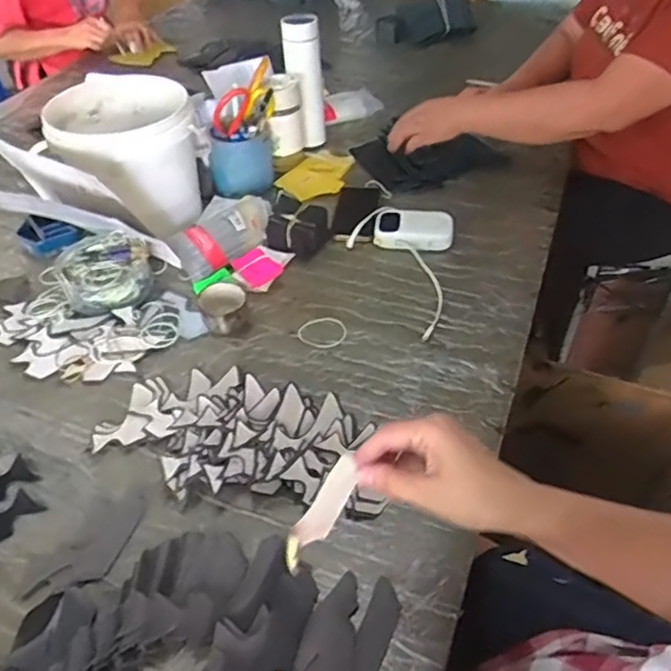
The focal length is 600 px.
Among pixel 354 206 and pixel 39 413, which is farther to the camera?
pixel 354 206

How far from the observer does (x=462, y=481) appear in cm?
41.2

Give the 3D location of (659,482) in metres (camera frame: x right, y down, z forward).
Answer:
(0.514, 0.232, 0.938)

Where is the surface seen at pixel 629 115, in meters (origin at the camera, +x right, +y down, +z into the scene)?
(0.498, -0.372, 0.997)

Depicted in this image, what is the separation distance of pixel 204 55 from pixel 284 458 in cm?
123.8

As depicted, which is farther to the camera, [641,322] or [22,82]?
[22,82]

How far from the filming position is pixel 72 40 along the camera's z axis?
138.6 cm

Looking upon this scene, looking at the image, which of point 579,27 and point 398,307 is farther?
point 579,27

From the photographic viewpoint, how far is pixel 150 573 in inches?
21.92

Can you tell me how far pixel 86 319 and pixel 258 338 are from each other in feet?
0.790

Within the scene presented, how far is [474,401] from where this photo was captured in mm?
708

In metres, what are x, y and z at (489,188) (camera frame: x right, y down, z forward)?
(0.271, -0.258, 1.043)

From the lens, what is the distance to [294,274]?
0.893m

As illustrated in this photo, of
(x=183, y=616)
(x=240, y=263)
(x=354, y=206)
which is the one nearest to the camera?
(x=183, y=616)

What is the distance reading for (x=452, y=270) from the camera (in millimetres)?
885

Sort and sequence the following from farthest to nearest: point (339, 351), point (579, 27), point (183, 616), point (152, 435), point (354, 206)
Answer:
1. point (579, 27)
2. point (354, 206)
3. point (339, 351)
4. point (152, 435)
5. point (183, 616)

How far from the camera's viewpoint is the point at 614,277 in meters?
1.289

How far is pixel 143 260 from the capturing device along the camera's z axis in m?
0.839

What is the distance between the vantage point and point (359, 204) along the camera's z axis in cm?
99.0

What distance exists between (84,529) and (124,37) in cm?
133.1

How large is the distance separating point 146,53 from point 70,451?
120.1cm

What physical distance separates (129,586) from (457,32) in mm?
1524

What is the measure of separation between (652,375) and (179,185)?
4.291 feet
